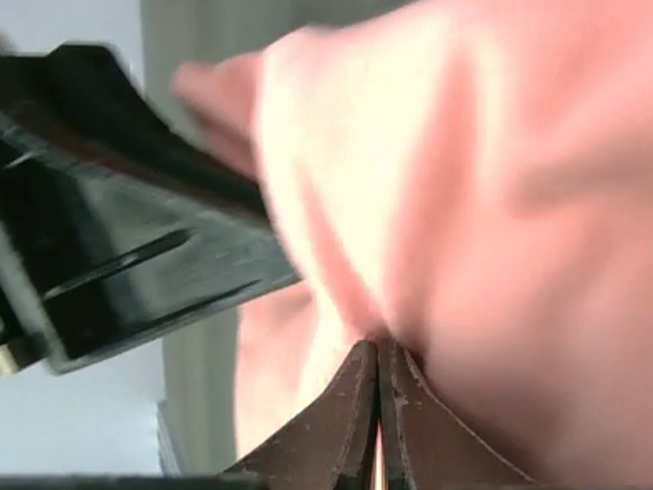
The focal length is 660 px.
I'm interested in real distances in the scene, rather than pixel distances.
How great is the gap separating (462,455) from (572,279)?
5.3 centimetres

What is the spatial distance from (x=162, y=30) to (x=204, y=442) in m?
0.333

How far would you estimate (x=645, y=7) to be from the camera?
0.102 metres

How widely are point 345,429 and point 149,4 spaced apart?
53.6 centimetres

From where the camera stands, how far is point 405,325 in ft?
0.494

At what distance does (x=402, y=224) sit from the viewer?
0.144 m

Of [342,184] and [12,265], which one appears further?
[12,265]

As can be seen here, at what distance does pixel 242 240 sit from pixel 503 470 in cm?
12.2

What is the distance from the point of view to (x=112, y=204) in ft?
0.648

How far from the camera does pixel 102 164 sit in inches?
7.59

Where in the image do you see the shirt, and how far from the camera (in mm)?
(597,192), 115 mm

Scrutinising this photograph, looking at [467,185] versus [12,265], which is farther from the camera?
[12,265]

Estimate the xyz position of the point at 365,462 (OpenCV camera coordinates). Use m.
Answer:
(0.005, 0.027, 0.080)

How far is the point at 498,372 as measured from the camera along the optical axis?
0.439 ft

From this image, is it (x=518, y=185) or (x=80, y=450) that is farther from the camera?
(x=80, y=450)

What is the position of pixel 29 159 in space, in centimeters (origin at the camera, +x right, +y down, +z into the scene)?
(-8.8, -2.5, 20.4)

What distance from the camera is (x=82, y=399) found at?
30.87 inches

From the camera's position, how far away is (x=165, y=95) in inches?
21.29
